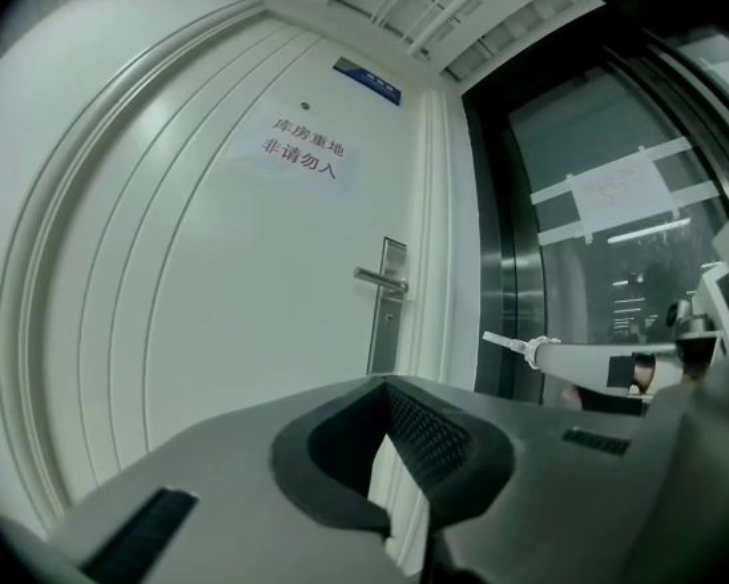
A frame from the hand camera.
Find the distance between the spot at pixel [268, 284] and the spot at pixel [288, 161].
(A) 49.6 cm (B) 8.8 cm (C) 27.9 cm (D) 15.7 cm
C
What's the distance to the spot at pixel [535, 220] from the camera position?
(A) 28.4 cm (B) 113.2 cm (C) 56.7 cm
C
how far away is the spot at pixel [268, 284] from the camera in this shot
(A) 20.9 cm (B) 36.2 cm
B
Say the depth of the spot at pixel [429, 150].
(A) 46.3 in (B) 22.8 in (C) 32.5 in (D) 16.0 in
B
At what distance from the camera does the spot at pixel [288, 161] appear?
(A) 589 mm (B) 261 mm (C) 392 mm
C
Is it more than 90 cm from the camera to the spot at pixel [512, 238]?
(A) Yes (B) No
B
